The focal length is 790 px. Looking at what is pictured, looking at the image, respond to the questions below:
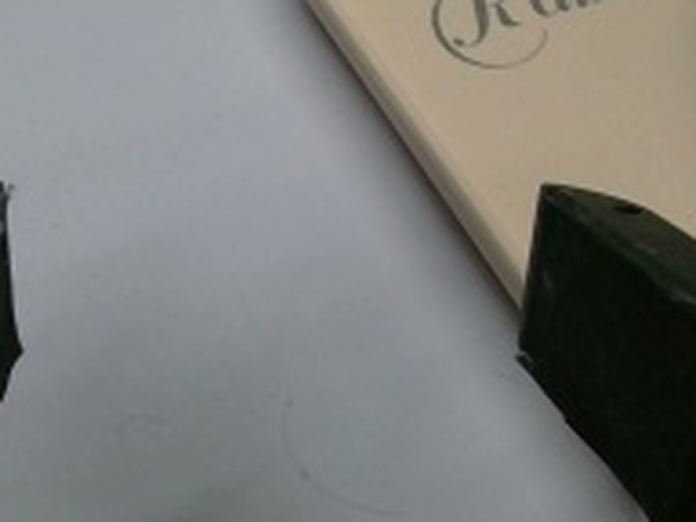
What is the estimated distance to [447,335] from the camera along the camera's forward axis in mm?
160

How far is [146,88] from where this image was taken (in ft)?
0.582

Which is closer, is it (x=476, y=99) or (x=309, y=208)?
(x=309, y=208)

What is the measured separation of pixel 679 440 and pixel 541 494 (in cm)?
6.6

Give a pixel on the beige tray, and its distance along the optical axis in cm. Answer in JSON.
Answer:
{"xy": [396, 74], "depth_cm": 19.1}

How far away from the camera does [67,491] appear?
5.13 inches

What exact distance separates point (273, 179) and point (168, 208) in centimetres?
2.4

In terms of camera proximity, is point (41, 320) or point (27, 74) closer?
point (41, 320)

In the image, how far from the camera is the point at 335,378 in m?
0.151

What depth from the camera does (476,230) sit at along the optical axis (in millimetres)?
165

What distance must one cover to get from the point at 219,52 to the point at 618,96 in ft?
0.317

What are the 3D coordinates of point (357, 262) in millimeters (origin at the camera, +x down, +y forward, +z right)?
(0, 164, 1)

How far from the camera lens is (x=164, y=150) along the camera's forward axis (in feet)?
0.557

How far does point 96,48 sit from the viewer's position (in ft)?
0.593

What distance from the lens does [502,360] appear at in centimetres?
15.9

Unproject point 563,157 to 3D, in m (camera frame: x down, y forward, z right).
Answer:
(-0.024, 0.187, 0.048)
